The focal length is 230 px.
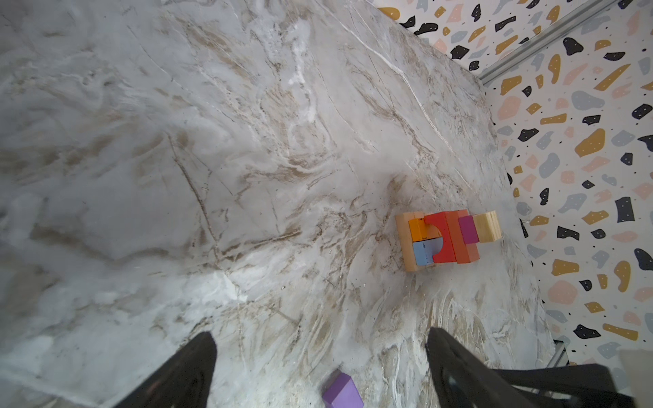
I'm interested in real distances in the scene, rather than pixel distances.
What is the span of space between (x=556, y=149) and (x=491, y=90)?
24.5 cm

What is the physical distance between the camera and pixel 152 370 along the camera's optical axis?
156 millimetres

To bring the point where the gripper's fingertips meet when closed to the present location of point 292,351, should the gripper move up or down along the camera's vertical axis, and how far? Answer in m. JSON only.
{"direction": "down", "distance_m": 0.066}

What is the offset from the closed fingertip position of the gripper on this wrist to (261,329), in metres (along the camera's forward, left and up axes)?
(0.105, 0.053, -0.043)

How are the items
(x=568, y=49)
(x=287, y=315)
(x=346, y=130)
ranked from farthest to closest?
(x=568, y=49) > (x=346, y=130) > (x=287, y=315)

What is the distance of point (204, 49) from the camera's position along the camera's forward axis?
22.3 cm

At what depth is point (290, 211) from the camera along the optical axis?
238mm

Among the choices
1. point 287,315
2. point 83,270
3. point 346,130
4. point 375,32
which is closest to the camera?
point 83,270

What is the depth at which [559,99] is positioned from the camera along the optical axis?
1.973 ft

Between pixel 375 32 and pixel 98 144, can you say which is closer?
pixel 98 144

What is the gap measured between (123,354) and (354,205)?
0.788 ft

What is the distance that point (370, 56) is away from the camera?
38.1cm

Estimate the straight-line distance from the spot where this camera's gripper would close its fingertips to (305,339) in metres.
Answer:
0.140

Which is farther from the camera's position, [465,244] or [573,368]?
[465,244]

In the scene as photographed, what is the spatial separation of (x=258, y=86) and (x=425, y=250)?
0.899ft

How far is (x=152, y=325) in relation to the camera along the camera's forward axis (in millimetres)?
160

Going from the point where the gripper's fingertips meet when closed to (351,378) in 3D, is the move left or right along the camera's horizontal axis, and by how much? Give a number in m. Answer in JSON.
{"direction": "right", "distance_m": 0.030}

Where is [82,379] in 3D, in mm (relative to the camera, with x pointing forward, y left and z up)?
(137, 145, -92)

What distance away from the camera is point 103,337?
146 mm

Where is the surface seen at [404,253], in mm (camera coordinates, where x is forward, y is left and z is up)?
(320, -112, -53)

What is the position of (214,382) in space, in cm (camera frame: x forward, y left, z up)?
(17.3, 8.2, -11.8)

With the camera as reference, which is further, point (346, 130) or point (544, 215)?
point (544, 215)

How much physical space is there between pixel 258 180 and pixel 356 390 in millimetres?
211

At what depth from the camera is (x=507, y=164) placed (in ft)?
2.280

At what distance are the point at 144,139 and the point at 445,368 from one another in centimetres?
23.3

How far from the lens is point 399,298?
301 millimetres

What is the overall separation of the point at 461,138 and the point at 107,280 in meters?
0.610
